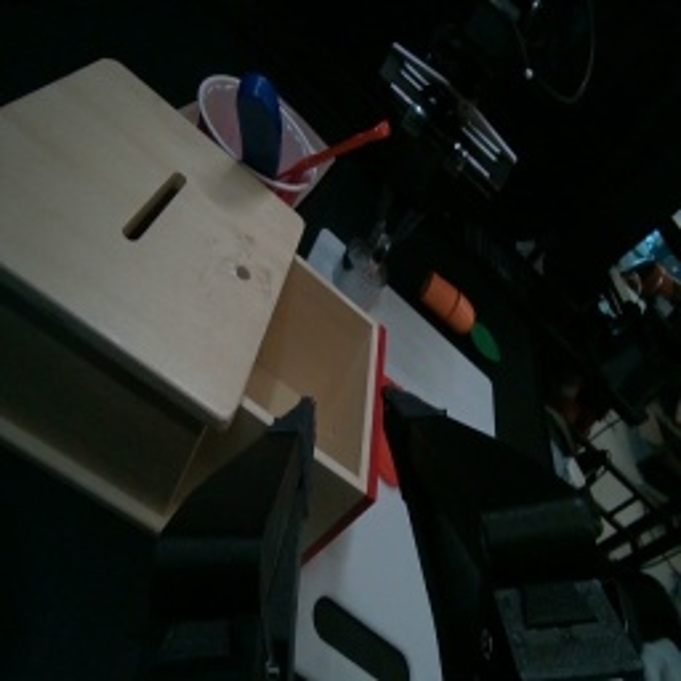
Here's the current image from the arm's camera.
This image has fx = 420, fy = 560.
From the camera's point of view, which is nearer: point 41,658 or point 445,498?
Point 445,498, by the look of it.
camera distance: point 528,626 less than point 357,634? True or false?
true
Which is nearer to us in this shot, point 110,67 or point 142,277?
The nearer one is point 142,277.
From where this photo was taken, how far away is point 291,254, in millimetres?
I'd say 243 mm.
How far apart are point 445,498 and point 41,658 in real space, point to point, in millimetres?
Best guess: 209 mm.
